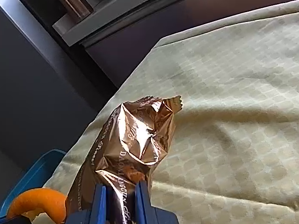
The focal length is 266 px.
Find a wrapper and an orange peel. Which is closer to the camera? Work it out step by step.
Wrapper: pixel (138, 147), depth ≈ 13.9 cm
Orange peel: pixel (39, 203), depth ≈ 19.4 cm
Comparison: 13.9 < 19.4
Closer: wrapper
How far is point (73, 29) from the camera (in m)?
0.723
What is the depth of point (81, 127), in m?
0.934
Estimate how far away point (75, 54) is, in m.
0.809
